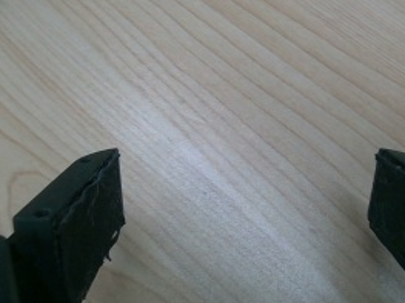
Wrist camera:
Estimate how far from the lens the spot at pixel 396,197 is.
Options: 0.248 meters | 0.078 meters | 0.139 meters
0.078 meters
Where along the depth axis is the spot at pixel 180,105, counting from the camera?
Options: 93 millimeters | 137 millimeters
137 millimeters
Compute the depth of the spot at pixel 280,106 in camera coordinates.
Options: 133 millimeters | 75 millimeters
133 millimeters
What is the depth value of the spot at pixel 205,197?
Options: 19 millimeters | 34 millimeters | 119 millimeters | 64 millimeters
119 millimeters
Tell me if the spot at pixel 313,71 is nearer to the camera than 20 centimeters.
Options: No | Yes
Yes
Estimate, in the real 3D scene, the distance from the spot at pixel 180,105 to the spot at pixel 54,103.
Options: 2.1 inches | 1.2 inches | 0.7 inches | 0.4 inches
2.1 inches
